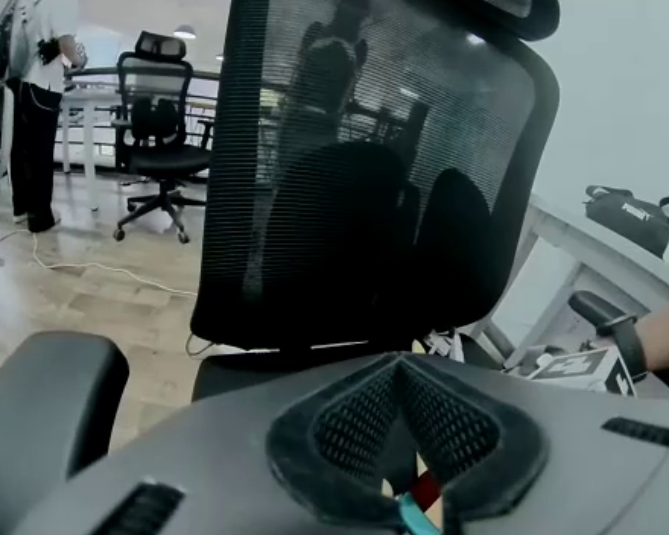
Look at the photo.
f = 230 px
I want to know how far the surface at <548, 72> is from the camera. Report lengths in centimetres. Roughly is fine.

18

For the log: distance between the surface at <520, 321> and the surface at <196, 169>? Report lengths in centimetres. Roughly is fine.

188

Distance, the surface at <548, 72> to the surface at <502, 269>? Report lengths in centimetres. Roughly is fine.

36

